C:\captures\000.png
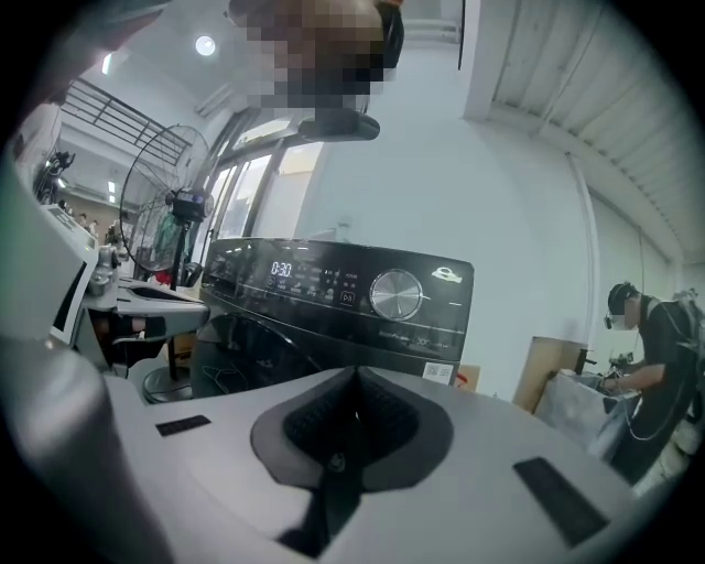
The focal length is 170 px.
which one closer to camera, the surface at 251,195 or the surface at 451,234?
Looking at the surface at 251,195 and the surface at 451,234, the camera sits closer to the surface at 451,234.

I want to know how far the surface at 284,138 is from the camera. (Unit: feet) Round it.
Seen from the camera, the surface at 284,138 lies at a depth of 6 ft.

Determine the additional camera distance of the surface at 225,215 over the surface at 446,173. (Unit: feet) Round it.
The offset in depth of the surface at 225,215 relative to the surface at 446,173 is 4 ft.

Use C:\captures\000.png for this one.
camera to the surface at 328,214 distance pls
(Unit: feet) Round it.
The distance between the lens and the surface at 328,214 is 4 ft.

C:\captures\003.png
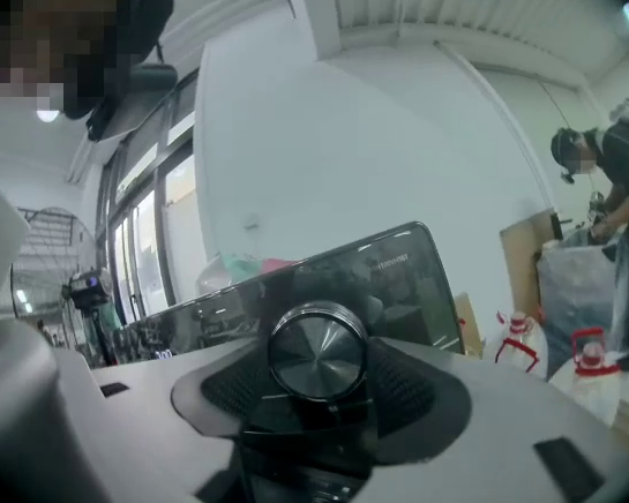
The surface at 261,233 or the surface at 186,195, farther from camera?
Of the surface at 261,233 and the surface at 186,195, the one farther from the camera is the surface at 186,195.

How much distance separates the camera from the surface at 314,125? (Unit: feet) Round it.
Looking through the camera, the surface at 314,125 is about 3 ft away.

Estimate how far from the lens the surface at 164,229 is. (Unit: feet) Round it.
The surface at 164,229 sits 6 ft from the camera.

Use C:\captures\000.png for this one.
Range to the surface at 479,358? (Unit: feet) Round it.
Looking through the camera, the surface at 479,358 is about 3 ft away.

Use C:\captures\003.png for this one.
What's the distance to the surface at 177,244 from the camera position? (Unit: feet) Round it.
The picture puts the surface at 177,244 at a depth of 6 ft.

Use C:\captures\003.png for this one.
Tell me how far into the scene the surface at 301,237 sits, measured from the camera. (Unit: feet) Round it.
The distance between the lens and the surface at 301,237 is 3 ft.

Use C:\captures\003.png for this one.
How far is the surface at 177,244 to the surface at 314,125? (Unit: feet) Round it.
Measured point to point, the surface at 177,244 and the surface at 314,125 are 6 ft apart.

